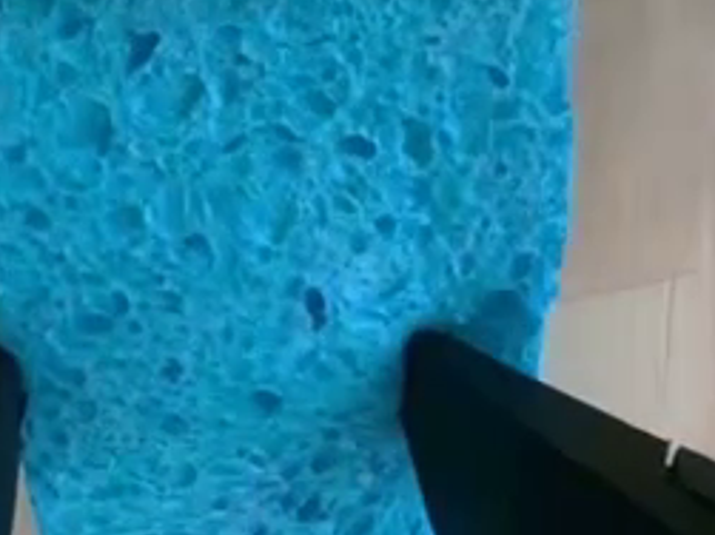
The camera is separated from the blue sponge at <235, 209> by 9.4 cm.
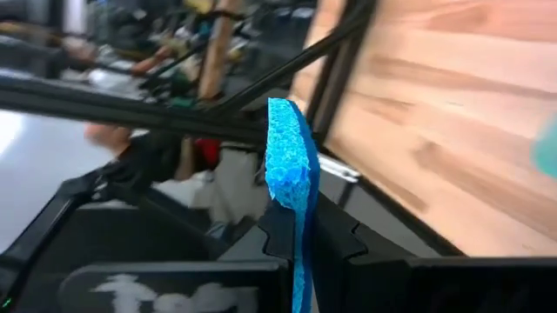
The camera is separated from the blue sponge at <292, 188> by 8.5 cm.
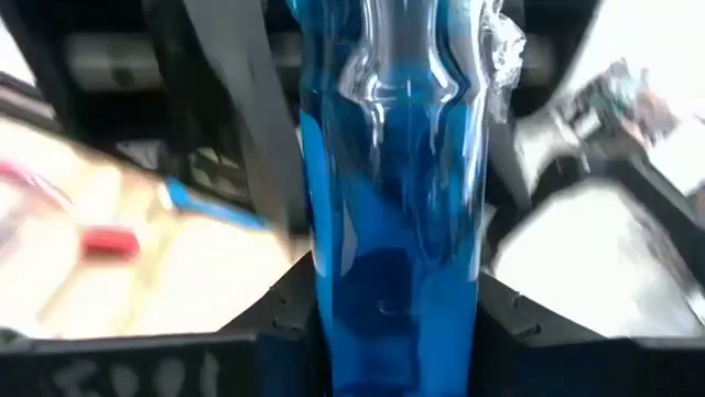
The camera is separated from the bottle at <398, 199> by 5.9 cm.
